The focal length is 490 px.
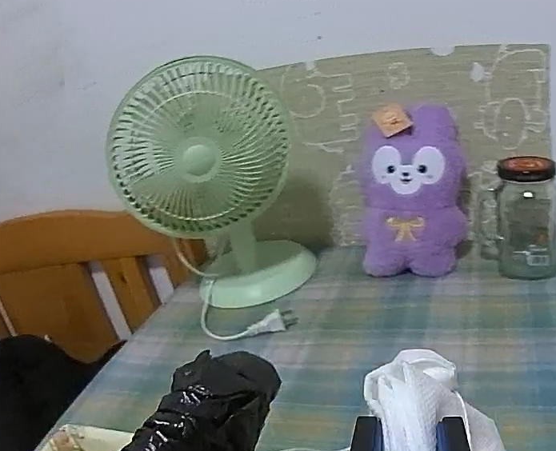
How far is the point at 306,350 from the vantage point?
0.511 meters

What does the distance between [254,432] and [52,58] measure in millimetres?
886

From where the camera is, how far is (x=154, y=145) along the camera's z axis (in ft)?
1.777

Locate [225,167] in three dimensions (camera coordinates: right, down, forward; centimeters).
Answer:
(-6.0, -6.5, 54.7)

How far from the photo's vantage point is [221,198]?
0.561 metres

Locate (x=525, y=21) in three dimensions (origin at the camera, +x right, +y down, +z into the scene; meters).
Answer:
(0.291, -0.274, 0.534)

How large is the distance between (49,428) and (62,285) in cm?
30.3

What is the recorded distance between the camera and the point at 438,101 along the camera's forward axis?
61.7cm

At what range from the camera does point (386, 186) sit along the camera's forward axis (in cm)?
59.6

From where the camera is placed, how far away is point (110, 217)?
0.864 m

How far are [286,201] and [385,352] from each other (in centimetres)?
33.9

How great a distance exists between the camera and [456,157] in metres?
0.584

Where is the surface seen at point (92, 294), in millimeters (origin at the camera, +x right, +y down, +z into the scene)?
(-395, 127, 981)

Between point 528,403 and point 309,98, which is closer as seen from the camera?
point 528,403

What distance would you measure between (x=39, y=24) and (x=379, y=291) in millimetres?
785

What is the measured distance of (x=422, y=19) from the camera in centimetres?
58.5

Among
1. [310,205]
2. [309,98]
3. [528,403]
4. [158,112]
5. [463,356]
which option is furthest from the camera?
[310,205]

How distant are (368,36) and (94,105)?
48.3 centimetres

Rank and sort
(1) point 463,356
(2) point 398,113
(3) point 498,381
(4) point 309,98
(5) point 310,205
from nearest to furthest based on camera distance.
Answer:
(3) point 498,381 < (1) point 463,356 < (2) point 398,113 < (4) point 309,98 < (5) point 310,205

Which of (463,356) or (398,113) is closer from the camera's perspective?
(463,356)

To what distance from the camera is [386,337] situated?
499 mm

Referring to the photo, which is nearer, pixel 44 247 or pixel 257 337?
pixel 257 337

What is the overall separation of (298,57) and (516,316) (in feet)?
1.466
